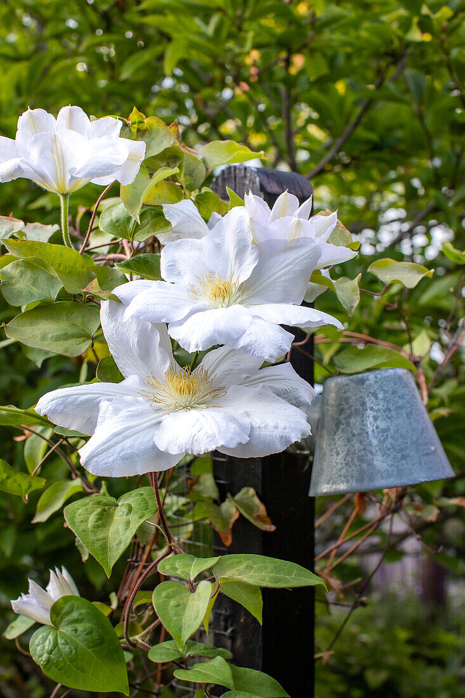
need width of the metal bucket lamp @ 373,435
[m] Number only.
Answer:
0.090
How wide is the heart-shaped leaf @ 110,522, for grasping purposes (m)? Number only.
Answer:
0.048
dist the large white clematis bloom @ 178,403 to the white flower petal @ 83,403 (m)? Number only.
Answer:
0.053
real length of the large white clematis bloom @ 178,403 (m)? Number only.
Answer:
0.145
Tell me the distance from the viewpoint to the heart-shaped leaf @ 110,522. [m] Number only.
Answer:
0.448
